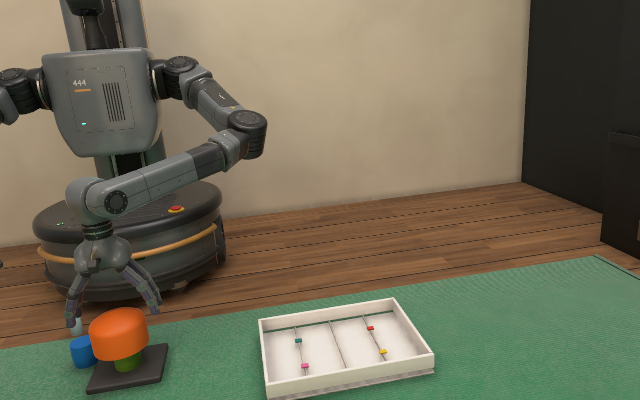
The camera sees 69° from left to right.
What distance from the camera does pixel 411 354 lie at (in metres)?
1.07

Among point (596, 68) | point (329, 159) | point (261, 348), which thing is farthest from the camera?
point (329, 159)

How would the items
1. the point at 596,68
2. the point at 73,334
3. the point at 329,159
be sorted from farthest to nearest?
the point at 329,159 > the point at 596,68 > the point at 73,334

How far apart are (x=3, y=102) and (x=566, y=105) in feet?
6.67

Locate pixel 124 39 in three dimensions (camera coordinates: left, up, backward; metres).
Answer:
(0.624, 0.512, -1.494)

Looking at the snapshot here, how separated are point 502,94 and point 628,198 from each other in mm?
908

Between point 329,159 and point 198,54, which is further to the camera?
point 329,159

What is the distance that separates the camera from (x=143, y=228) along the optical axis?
1324 mm

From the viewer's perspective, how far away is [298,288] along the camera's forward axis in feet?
4.71

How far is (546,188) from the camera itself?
2172 millimetres

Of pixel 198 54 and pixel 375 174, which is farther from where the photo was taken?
pixel 375 174

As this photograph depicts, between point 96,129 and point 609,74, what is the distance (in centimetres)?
177.9

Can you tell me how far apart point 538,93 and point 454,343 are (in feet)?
4.90

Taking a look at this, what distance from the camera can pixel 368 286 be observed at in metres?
1.42

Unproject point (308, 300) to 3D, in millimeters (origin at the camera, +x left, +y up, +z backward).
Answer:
(33, -292, -1361)

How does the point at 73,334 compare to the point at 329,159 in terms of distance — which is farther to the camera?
the point at 329,159

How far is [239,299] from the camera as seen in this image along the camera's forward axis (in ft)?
4.59

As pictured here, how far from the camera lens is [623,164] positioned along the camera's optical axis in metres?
1.47

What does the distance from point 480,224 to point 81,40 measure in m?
1.55

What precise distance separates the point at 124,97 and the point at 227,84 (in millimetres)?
669

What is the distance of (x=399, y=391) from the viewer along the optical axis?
0.96 m

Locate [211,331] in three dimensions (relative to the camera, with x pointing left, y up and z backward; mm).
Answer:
(286, -346, -1233)

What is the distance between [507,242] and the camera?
5.423ft
